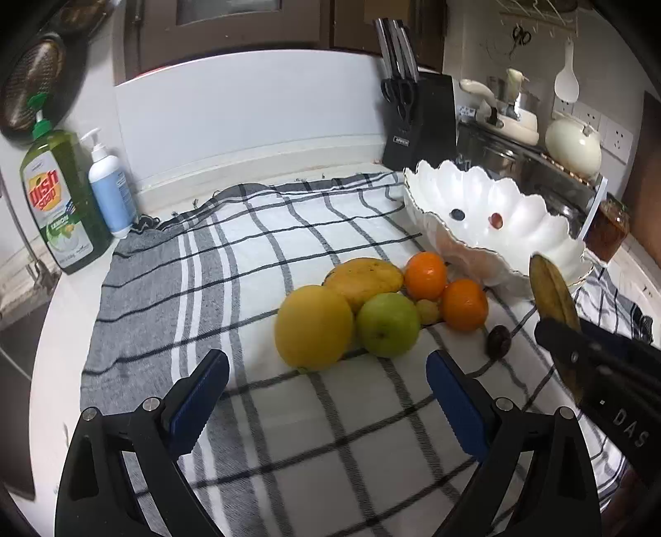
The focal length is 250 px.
Query: Which side of the photo, bottom or top, should a crop start from so that the black knife block located at column 430, row 136 disappears before the fruit located at column 386, row 323?
Result: Top
Query: If something moved straight from the lens to each object at the same pace, which trip, to the fruit located at column 386, row 323 or the black knife block located at column 430, row 136, would be quicker?
Result: The fruit
Query: With columns numbered from the right edge, is the column shift that would bring the black knife block located at column 430, row 136 to the centre negative or positive?
Result: Positive
